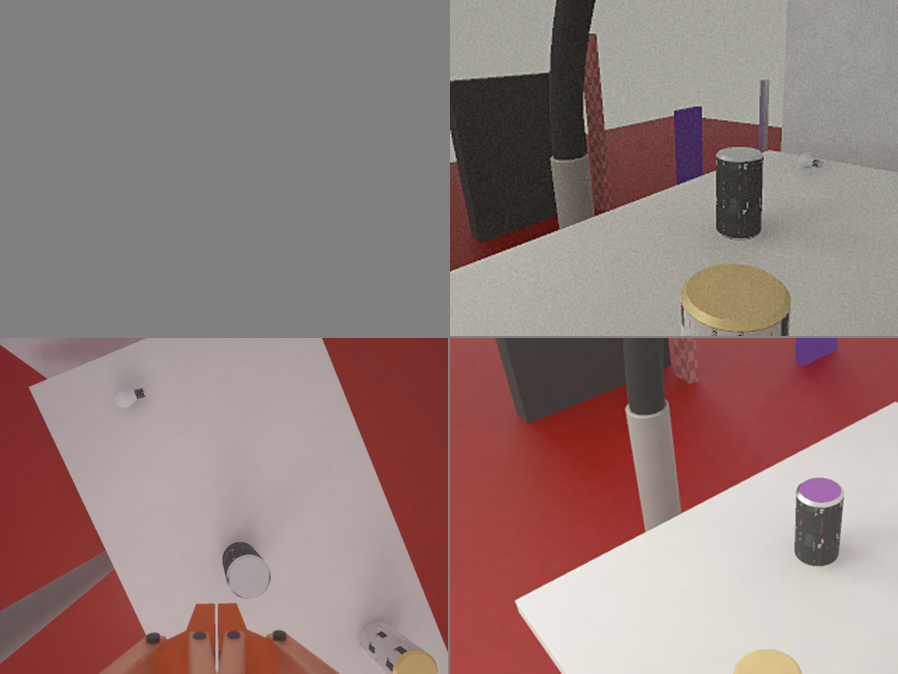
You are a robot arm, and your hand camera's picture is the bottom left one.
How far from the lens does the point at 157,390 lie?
529mm

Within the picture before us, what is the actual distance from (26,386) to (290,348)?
1.346 meters

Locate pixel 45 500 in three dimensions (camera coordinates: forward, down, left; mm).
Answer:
(1393, -25, 842)

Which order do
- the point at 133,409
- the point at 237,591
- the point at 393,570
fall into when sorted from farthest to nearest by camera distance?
the point at 393,570
the point at 133,409
the point at 237,591

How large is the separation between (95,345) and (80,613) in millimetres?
1249

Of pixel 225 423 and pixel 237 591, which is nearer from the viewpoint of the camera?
pixel 237 591

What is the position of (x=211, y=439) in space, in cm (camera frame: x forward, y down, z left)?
(53.8, -12.0, 2.4)

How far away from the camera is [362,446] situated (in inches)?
21.89

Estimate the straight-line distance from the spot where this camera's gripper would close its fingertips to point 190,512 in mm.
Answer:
415

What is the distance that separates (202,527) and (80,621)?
3.982ft

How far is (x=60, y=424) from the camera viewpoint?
52.1 cm

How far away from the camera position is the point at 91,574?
3.352 feet

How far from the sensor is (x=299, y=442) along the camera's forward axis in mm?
548

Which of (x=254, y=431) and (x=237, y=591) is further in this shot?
(x=254, y=431)

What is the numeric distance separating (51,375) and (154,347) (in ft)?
0.932

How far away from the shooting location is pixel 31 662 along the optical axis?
1.422 metres

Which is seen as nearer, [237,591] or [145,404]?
[237,591]

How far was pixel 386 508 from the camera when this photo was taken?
0.564 metres

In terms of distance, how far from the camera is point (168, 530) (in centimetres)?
54.1

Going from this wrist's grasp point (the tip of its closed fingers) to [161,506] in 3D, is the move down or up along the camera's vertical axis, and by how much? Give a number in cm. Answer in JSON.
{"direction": "up", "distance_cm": 5.1}

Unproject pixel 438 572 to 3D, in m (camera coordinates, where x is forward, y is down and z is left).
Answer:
(1.527, 0.345, -1.104)

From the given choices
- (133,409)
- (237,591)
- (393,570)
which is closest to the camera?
(237,591)

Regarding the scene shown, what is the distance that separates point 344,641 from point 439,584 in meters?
1.311

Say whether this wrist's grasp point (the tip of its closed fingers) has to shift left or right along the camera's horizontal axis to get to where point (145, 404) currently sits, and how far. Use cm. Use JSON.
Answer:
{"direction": "left", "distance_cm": 13.7}

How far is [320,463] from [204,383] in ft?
0.851

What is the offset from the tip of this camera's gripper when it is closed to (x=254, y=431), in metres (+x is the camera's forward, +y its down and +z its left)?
(0.410, -0.189, -0.058)

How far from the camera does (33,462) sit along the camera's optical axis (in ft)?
4.533
